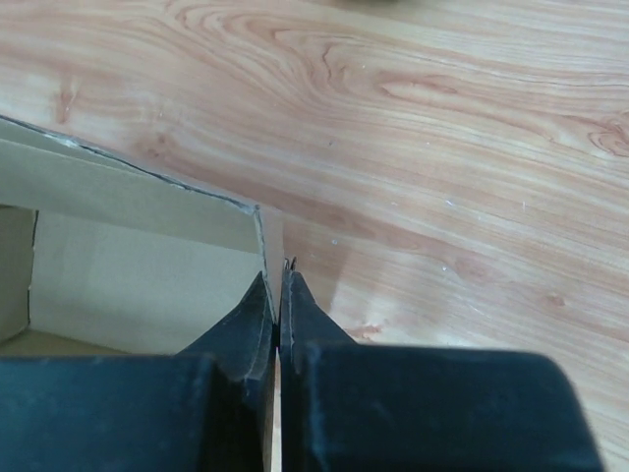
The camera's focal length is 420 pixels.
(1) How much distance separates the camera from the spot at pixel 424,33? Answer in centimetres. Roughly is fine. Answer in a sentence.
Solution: Relative to the camera, the spot at pixel 424,33 sits at a depth of 28 centimetres.
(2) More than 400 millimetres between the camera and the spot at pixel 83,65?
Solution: no
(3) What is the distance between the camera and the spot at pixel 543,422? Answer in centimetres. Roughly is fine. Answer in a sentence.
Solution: Looking through the camera, the spot at pixel 543,422 is about 3 centimetres away.
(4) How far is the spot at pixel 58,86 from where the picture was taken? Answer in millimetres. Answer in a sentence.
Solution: Along the camera's viewing axis, the spot at pixel 58,86 is 314 millimetres out.
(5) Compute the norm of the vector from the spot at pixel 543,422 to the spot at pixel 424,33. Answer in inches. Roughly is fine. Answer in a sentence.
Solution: In the real scene, the spot at pixel 543,422 and the spot at pixel 424,33 are separated by 11 inches, point to point.
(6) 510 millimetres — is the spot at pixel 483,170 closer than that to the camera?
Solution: yes
